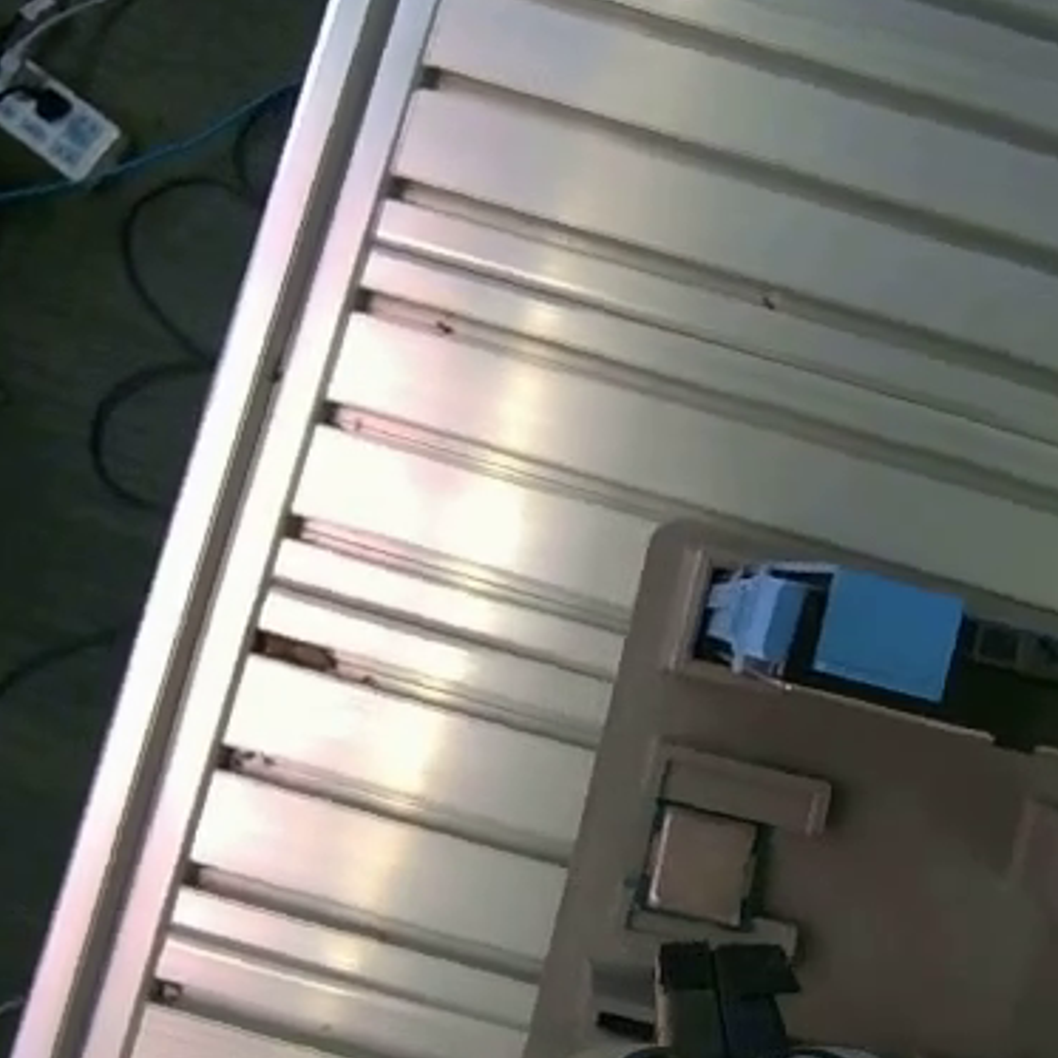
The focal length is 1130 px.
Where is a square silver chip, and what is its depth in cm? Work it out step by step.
Position in the image: (699, 860)
Edges: (690, 921), (713, 815)
Span in pixels = √((713 - 690)² + (921 - 815)²) = 108 px
Real span ≈ 3.3 cm
Depth = focal length × real span / span in pixels = 1130 × 3.3 / 108 = 34.5 cm
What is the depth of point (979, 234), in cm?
38.6
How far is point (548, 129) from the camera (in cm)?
38.2
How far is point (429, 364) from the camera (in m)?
0.38
